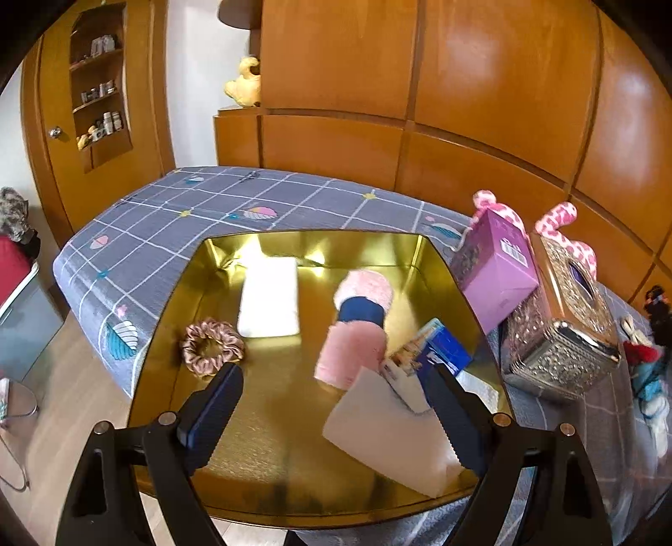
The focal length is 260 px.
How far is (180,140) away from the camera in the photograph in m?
1.325

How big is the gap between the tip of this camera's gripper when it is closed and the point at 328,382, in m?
0.068

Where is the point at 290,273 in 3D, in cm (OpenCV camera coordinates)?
(-4.5, -2.1, 27.3)

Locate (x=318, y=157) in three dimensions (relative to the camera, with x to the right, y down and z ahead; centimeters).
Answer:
(-3.5, -33.5, 57.8)

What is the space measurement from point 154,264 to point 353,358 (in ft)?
1.082

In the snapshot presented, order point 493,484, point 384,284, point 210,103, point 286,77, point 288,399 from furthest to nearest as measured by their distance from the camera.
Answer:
point 210,103 → point 286,77 → point 384,284 → point 288,399 → point 493,484

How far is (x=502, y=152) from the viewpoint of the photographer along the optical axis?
0.385 metres

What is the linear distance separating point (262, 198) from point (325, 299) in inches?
12.04

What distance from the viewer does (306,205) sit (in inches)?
18.00

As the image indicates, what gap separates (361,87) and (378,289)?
0.472m

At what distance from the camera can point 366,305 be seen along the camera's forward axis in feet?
0.747

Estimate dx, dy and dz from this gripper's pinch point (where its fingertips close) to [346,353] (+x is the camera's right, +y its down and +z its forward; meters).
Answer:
(0.010, 0.012, 0.063)

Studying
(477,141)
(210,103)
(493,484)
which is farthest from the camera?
(210,103)

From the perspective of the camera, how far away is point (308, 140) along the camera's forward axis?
0.558 meters

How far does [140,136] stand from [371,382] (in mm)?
1960

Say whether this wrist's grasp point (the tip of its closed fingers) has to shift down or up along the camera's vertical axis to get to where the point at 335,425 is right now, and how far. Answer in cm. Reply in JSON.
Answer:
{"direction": "down", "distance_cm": 6.2}

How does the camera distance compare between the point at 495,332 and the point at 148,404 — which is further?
the point at 495,332

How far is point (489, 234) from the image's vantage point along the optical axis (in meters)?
0.225

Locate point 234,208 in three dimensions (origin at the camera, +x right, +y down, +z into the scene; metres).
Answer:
(-0.187, -0.159, 0.446)

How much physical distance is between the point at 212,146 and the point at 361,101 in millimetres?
1261

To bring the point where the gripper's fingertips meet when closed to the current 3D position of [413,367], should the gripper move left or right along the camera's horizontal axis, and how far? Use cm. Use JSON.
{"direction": "right", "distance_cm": 6.1}

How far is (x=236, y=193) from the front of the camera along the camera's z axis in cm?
50.1

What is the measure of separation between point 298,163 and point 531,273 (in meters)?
0.596

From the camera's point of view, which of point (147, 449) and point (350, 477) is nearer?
point (147, 449)

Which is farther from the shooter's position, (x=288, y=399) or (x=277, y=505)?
(x=288, y=399)

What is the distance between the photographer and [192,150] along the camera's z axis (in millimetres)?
1359

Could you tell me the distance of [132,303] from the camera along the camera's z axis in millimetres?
264
